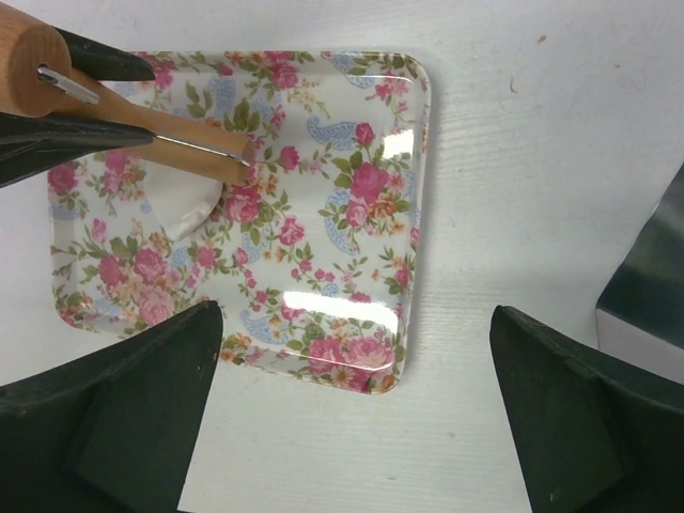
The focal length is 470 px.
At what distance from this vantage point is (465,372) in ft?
0.966

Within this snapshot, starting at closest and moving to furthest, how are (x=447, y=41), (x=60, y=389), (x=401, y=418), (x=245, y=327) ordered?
(x=60, y=389)
(x=447, y=41)
(x=401, y=418)
(x=245, y=327)

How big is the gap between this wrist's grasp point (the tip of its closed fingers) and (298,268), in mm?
176

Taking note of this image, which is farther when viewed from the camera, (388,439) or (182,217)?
(182,217)

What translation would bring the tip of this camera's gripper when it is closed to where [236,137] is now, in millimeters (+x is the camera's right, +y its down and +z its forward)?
(-64, -85, 116)

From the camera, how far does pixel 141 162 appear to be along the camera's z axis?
1.165ft

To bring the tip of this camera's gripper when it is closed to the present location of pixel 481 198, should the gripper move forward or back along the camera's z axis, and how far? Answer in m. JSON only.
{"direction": "forward", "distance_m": 0.127}

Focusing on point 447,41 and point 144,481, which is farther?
point 447,41

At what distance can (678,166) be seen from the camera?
9.41 inches

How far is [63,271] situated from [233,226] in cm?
16.7

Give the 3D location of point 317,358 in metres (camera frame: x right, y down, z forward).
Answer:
(-0.017, 0.072, 0.328)

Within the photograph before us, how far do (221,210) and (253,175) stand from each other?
0.037 meters

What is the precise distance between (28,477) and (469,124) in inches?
10.38

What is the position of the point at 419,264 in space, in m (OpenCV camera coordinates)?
(0.050, 0.005, 0.295)

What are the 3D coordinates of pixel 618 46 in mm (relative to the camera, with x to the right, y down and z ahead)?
(149, -113, 241)

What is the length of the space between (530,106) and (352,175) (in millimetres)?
114

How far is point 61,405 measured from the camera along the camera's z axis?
0.237 feet

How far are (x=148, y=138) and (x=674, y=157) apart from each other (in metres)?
0.266

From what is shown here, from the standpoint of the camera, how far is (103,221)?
0.377m

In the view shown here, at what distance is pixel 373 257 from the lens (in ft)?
0.991

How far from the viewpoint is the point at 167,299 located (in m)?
0.365

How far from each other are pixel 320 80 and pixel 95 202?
0.689 feet

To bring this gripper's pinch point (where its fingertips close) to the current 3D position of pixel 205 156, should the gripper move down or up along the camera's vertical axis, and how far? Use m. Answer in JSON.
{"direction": "up", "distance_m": 0.073}

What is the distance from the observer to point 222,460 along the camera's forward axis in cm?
37.0

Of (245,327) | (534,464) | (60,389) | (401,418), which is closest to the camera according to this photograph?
(60,389)

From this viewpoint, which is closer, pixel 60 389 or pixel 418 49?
pixel 60 389

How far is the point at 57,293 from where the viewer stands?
0.391m
